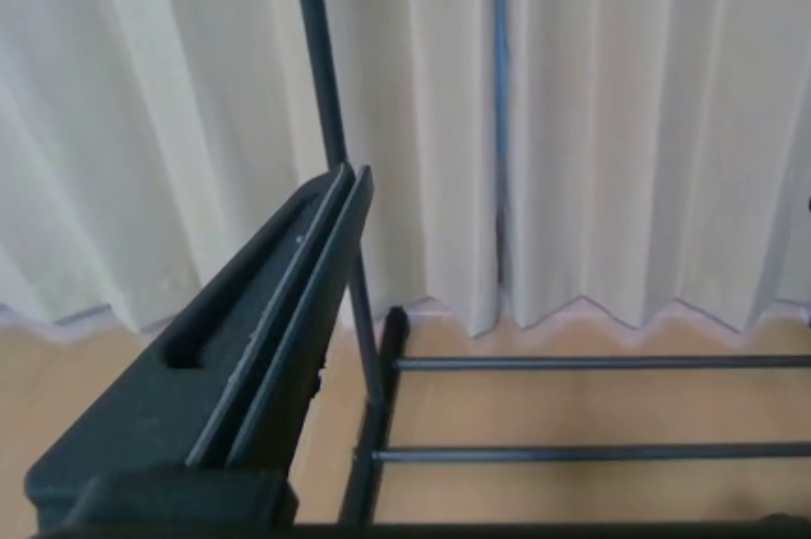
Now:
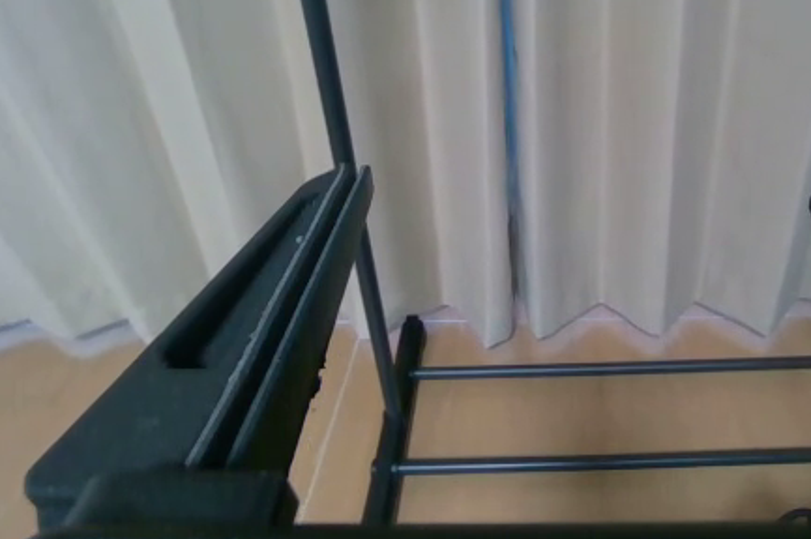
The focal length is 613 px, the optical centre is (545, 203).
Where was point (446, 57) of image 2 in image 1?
[438, 51]
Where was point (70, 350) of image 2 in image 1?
[47, 336]
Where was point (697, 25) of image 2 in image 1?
[684, 28]
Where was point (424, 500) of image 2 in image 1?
[403, 488]
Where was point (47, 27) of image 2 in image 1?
[38, 8]
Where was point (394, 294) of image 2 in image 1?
[379, 285]
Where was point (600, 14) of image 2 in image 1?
[590, 14]
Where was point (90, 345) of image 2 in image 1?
[70, 330]
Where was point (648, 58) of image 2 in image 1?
[636, 59]
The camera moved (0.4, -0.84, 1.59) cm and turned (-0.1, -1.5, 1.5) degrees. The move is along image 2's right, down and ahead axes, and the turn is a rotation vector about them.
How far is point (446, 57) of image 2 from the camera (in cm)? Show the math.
Match in image 1: (438, 51)
Lens distortion: small
Corrected for the turn = (438, 51) rotated by (0.1, 1.5, -1.5) degrees = (450, 53)
Disparity in x = 450 - 446 = 4 px, too small to triangulate
Depth ≈ 80.8 cm
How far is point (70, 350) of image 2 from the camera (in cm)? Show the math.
Match in image 1: (47, 336)
Lens distortion: small
Corrected for the turn = (47, 336) rotated by (0.1, 1.5, -1.5) degrees = (77, 345)
Disparity in x = 77 - 70 = 7 px, too small to triangulate
Depth ≈ 104.4 cm
